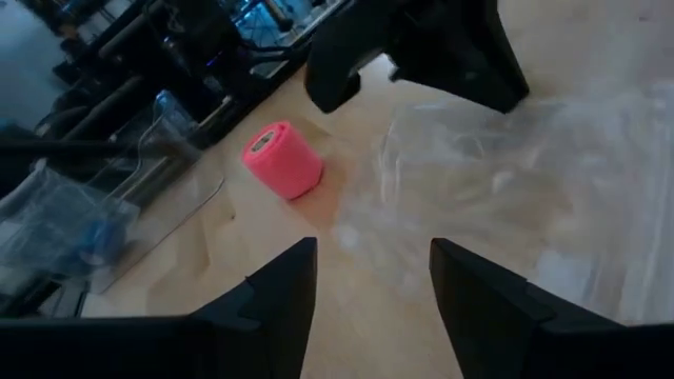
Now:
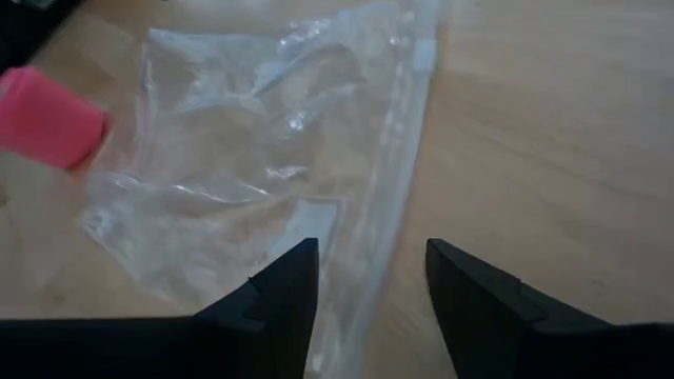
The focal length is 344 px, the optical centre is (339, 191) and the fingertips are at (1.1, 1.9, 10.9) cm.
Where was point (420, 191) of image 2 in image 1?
out of view
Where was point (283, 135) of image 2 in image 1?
[524, 193]
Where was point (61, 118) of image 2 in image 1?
[303, 161]
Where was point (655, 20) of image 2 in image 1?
out of view
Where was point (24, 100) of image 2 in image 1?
[284, 145]
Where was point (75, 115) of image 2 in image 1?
[311, 160]
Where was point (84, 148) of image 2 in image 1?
[308, 186]
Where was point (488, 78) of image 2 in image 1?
out of view
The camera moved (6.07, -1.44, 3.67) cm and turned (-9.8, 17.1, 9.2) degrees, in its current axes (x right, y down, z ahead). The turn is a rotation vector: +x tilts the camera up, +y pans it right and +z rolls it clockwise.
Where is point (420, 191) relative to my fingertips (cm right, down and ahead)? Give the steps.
In image 1: out of view, so can't triangulate
Depth ≈ 13.3 cm
Right of the camera = (x − centre x) × depth / focal length = (420 − 339) × 13.3 / 344 = 3.1 cm
Down from the camera = (y − centre y) × depth / focal length = (191 − 191) × 13.3 / 344 = 0.0 cm
From the fingertips = (right, down, depth) − fingertips = (3.1, 0.0, 13.3) − (1.1, 1.9, 10.9) = (2.0, -1.9, 2.4) cm
Would closing now pinch that exact spot? no
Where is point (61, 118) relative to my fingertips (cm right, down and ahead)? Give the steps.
In image 1: (303, 161)
Lens distortion: small
Corrected for the turn = (303, 161) rotated by (9.8, -17.1, -9.2) degrees = (180, 111)
Disparity in x = 180 − 61 = 119 px
Pixels from centre = 180 − 339 = -159 px
Depth = (focal length × move right − pixels from centre × move ahead) / disparity = (344 × 6.07 − (-159) × 3.67) / 119 = (2088.08 − (-583.53)) / 119 = 2671.61 / 119 = 22.5 cm
Right of the camera ≈ -18.5 cm
Down from the camera ≈ -4.8 cm
From the fingertips = (right, down, depth) − fingertips = (-18.5, -4.8, 22.5) − (1.1, 1.9, 10.9) = (-19.6, -6.7, 11.6) cm
Would closing now pinch that exact spot? no
